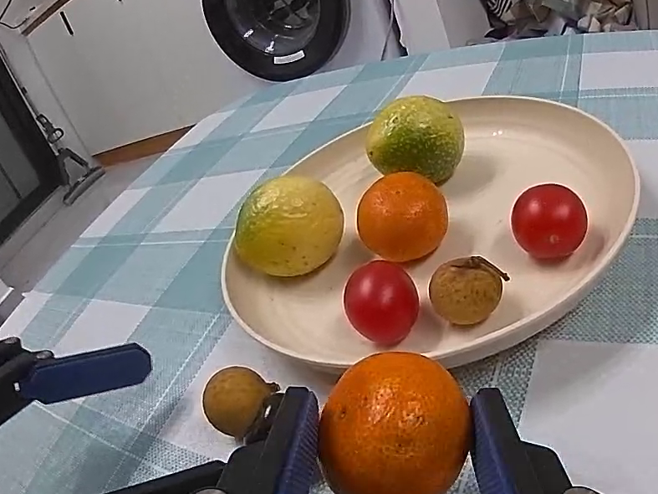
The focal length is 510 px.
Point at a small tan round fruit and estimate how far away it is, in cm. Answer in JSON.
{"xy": [462, 287], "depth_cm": 18.0}
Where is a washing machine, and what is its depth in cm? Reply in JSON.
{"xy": [267, 15], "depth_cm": 141.5}
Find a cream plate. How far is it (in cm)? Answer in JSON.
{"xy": [518, 140], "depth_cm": 27.4}
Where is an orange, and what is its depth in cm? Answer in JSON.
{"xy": [393, 446], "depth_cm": 10.6}
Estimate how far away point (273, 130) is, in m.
0.439
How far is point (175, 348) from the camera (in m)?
0.249
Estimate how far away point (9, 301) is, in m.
1.325
